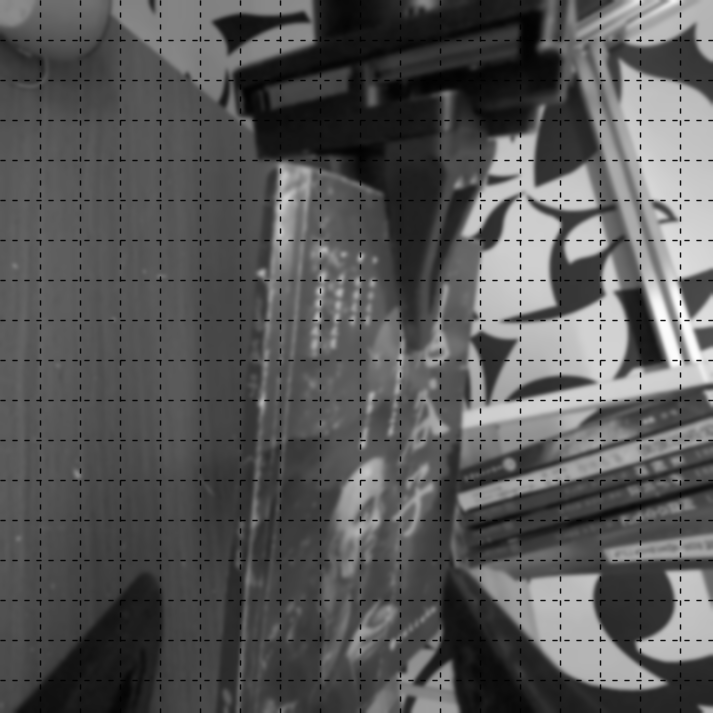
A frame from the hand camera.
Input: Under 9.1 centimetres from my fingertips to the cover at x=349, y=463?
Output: yes
